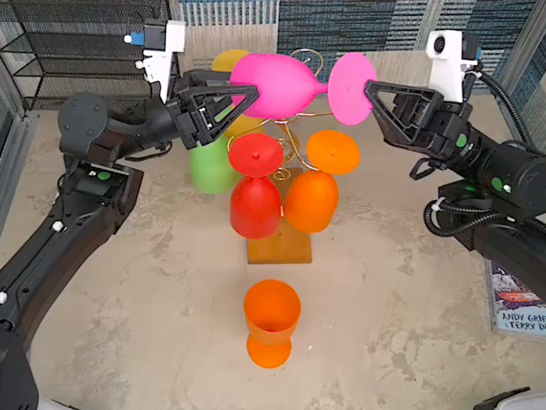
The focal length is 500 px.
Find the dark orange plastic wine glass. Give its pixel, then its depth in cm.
(272, 309), 79.6 cm
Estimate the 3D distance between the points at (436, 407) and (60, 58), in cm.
102.2
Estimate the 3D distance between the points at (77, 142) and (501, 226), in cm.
47.7
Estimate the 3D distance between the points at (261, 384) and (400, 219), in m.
0.425
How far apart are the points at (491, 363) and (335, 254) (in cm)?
31.1
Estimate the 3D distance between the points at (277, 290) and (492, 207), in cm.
32.9
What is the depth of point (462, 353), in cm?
85.5
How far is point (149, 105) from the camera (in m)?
0.604
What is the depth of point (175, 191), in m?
1.068
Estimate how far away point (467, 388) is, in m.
0.819
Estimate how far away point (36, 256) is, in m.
0.503
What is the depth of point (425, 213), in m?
0.628
